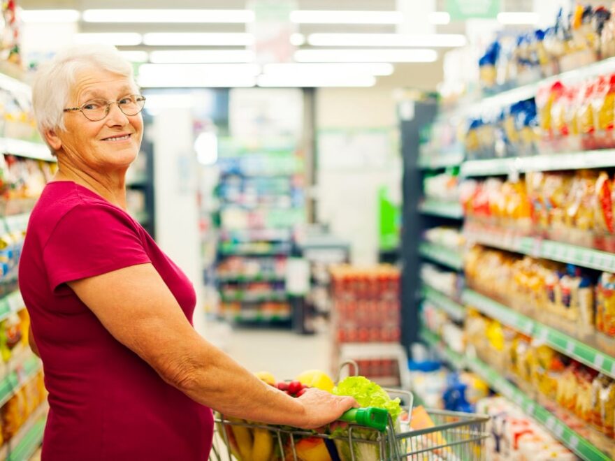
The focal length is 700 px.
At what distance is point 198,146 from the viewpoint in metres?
8.39

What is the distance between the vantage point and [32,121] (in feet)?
11.1

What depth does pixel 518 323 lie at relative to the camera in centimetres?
325

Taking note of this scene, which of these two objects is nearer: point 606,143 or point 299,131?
point 606,143

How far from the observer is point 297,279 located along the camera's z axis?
8.91m

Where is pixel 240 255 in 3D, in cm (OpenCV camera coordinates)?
(-99, 38, 1041)

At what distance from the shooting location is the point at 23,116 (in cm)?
326

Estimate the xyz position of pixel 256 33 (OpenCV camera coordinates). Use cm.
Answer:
(-58, -222, 790)

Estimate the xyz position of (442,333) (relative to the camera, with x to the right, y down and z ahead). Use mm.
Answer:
(998, 765, 5211)

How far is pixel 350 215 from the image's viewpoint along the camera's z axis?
13961 mm

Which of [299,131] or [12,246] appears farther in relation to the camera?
[299,131]

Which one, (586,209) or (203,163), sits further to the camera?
(203,163)

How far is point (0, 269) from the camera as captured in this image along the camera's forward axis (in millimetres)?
2791

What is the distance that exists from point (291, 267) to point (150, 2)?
4182 millimetres

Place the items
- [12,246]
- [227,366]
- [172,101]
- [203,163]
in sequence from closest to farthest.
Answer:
[227,366], [12,246], [203,163], [172,101]

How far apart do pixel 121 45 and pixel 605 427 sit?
11352 millimetres

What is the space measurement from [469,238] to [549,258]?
1105mm

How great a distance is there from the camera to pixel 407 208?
5980 mm

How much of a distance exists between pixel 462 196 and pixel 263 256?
625cm

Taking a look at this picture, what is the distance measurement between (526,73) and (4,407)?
2733 mm

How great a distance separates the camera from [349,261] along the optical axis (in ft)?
26.2

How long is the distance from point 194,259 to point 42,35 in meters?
3.30

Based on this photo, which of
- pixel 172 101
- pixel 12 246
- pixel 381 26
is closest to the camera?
pixel 12 246
